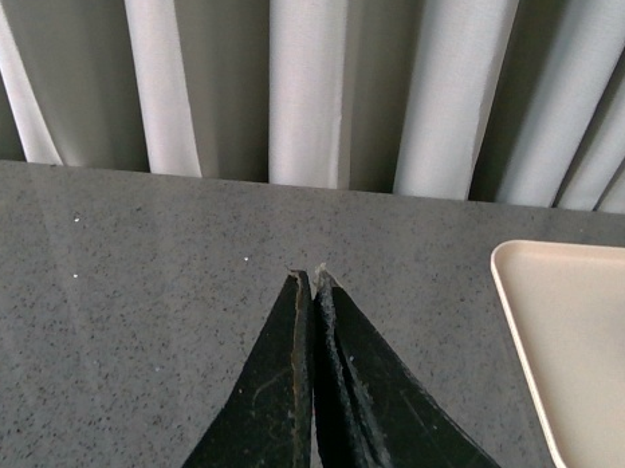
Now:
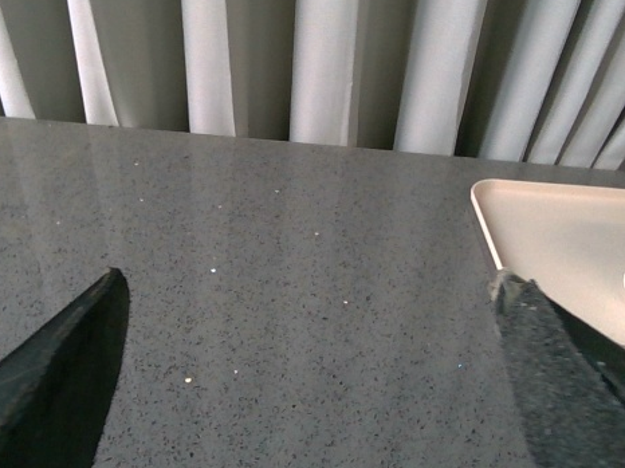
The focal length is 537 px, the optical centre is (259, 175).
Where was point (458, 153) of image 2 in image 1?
[473, 196]
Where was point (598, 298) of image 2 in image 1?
out of view
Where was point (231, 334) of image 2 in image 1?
out of view
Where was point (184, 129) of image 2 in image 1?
[142, 168]
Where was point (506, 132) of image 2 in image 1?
[533, 172]
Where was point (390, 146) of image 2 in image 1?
[390, 188]
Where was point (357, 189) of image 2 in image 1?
[347, 254]
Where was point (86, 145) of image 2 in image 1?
[19, 194]
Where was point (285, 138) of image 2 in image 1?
[262, 179]
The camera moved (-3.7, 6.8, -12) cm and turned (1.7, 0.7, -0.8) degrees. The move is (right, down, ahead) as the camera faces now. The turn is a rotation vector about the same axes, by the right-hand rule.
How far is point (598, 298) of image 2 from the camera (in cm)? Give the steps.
Match in image 1: out of view, so can't triangulate
Estimated depth ~ 44.6 cm
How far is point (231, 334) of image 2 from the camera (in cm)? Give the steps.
Match in image 1: out of view, so can't triangulate
Estimated depth ~ 40.5 cm
